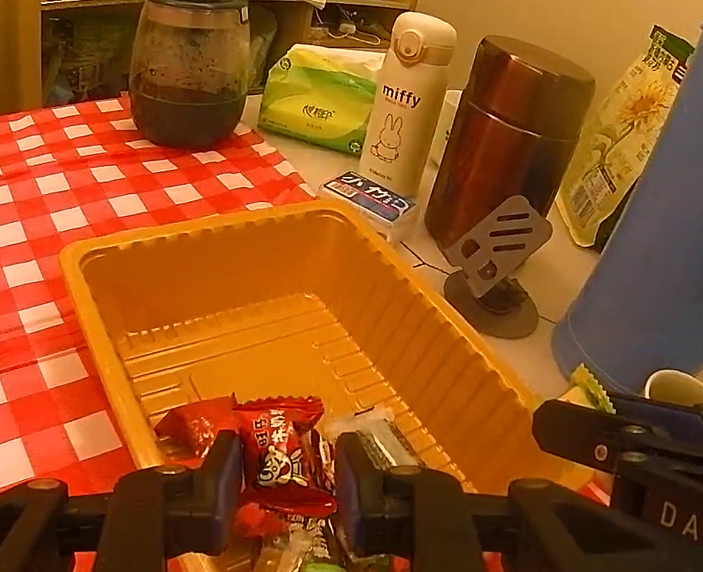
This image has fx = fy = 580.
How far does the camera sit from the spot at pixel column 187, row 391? about 13.7 inches
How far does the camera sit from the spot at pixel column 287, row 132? about 25.7 inches
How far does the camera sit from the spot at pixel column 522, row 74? about 17.4 inches
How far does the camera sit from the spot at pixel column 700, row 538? about 4.2 inches
